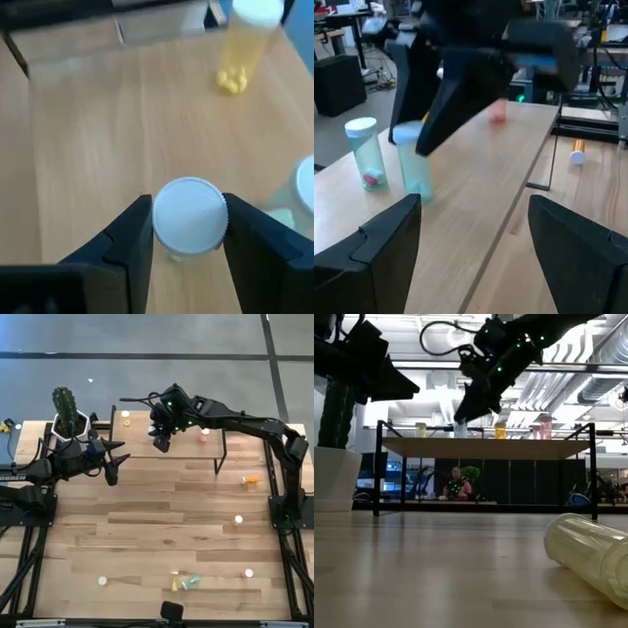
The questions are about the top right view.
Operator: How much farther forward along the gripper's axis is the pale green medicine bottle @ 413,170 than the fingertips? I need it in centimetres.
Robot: Looks like 11.4 centimetres.
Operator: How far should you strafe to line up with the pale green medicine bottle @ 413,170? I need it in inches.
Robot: Approximately 1.7 inches to the left.
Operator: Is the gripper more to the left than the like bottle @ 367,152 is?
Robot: no
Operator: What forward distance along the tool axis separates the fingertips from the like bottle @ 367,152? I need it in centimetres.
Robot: About 13.5 centimetres, forward only.
